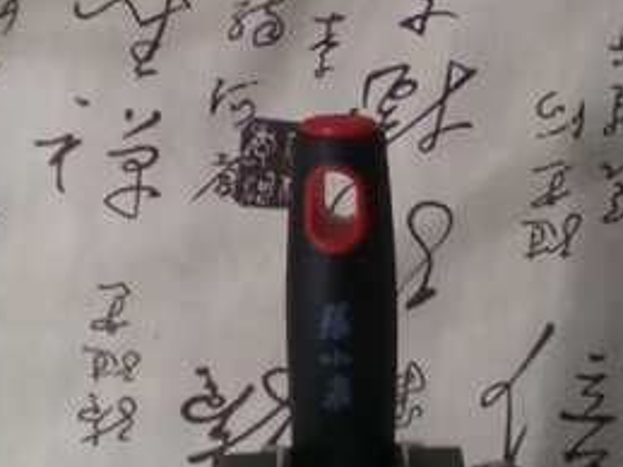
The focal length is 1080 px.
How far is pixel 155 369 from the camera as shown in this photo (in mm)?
376

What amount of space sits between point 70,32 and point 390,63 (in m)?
0.111

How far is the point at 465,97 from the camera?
1.156 feet

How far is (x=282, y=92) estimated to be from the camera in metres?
0.366

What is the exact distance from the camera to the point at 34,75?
0.374 m

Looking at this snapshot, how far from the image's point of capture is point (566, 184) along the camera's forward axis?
13.91 inches

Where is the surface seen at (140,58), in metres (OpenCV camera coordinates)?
(-0.058, -0.059, 0.369)

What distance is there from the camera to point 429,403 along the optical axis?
1.201 ft

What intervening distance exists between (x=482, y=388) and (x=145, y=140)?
0.141 m

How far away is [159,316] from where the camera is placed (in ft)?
1.228

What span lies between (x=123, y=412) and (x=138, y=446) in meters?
0.013

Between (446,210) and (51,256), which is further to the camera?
(51,256)

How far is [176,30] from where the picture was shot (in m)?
0.368

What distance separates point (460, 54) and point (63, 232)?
0.148 metres

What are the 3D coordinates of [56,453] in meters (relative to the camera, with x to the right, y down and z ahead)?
(-0.087, 0.075, 0.384)

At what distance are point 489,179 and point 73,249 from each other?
0.144 m

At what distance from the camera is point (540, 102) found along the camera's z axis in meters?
0.349

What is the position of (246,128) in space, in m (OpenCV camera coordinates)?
(-0.022, -0.035, 0.368)

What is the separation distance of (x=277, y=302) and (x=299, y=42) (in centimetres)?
8.8
